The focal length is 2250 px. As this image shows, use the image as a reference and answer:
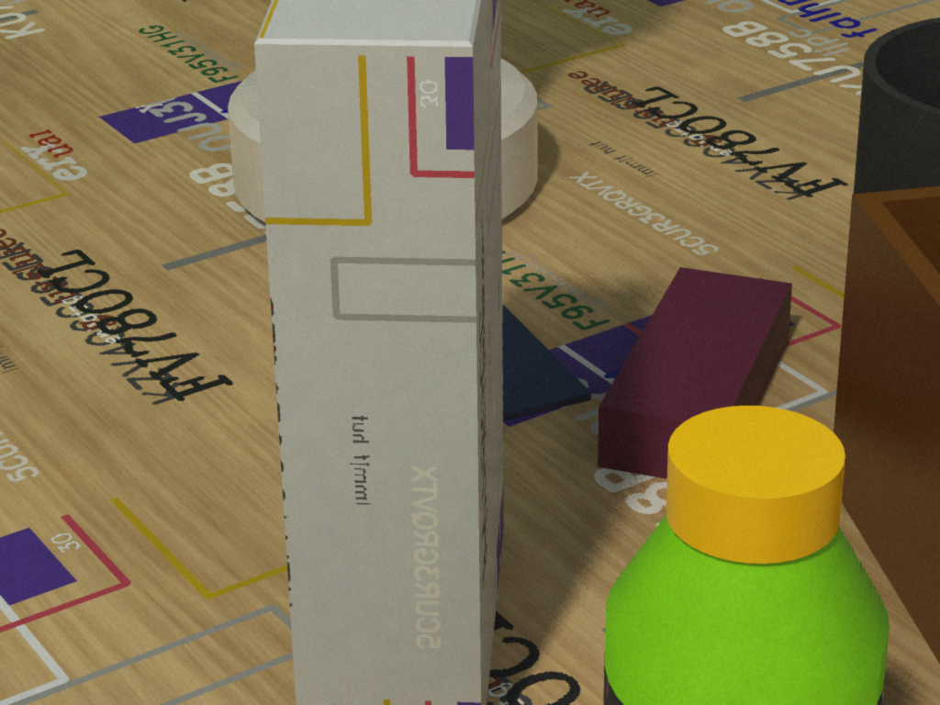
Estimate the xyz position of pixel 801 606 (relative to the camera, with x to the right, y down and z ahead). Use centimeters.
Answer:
(5.6, 4.3, 38.0)

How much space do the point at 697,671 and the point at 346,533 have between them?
104 mm

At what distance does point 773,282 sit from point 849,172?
0.399 ft

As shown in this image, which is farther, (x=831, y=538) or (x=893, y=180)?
(x=893, y=180)

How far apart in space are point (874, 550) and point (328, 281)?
7.24 inches

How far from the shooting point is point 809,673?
380 mm

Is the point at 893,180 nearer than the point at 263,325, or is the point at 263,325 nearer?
the point at 893,180

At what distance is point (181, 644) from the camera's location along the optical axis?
524mm

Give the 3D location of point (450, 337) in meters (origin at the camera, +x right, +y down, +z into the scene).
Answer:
(-0.004, -0.003, 0.437)

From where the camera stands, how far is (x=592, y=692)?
50.7cm

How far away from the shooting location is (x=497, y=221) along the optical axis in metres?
0.502

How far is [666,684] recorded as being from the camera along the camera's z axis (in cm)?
38.4

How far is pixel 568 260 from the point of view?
693 mm

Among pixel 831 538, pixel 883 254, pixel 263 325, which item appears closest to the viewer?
pixel 831 538

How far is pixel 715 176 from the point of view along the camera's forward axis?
0.745m

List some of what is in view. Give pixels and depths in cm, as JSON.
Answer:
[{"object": "block", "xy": [692, 363], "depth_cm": 59.9}]

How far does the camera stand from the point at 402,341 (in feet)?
1.437

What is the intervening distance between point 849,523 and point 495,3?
0.172 m
